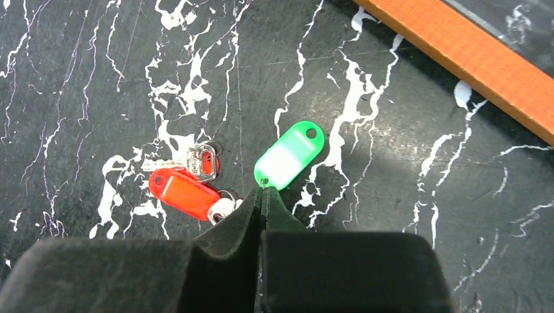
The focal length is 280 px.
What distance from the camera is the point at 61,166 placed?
8.09 inches

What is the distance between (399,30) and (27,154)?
26.6cm

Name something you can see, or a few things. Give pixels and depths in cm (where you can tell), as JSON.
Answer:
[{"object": "silvery blade", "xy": [167, 165], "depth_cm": 18.6}, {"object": "green key", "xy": [289, 154], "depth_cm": 16.3}, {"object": "red key", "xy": [183, 193], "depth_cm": 17.8}, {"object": "small split ring", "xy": [233, 195]}]

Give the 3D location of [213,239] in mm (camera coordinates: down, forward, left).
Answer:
(22, 78, 17)

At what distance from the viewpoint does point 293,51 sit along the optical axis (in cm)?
17.0

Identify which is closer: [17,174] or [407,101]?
[407,101]

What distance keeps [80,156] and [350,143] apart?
18.8 centimetres

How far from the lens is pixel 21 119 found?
0.210 meters

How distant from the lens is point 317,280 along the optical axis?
0.031 meters

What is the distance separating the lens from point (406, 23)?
136 millimetres

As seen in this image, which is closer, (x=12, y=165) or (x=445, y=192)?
(x=445, y=192)

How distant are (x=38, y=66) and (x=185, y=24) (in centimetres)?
11.9

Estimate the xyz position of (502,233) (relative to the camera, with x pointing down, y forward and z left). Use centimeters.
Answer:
(4.1, 15.4, -12.3)

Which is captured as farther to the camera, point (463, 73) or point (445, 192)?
point (445, 192)

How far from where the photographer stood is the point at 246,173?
0.587 feet

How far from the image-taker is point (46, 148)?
207 mm

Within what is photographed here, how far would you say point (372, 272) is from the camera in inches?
1.22

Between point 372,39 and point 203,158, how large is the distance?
0.124 meters
